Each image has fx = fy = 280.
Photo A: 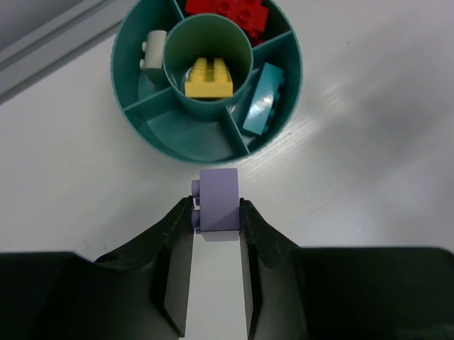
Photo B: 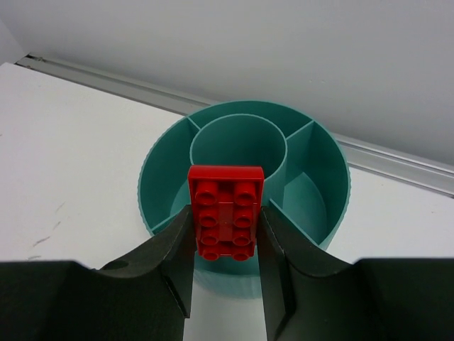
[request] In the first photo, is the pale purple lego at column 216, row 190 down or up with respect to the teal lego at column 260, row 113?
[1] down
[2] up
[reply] 1
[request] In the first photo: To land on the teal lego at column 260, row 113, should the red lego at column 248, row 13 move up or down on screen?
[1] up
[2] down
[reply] 2
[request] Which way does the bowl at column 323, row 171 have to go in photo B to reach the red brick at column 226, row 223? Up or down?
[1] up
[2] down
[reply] 2
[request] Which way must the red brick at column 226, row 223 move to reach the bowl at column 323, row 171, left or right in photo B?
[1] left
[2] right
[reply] 2
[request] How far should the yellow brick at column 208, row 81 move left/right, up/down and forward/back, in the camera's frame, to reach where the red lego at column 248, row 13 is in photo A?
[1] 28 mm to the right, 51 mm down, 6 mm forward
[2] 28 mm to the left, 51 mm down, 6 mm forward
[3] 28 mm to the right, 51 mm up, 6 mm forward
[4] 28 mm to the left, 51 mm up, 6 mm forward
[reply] 3
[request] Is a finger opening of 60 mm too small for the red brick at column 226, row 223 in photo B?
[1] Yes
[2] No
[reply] 2
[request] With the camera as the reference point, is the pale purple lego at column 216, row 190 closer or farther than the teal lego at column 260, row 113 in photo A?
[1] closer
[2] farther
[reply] 1
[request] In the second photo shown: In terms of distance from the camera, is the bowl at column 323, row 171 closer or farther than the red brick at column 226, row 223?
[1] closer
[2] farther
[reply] 2
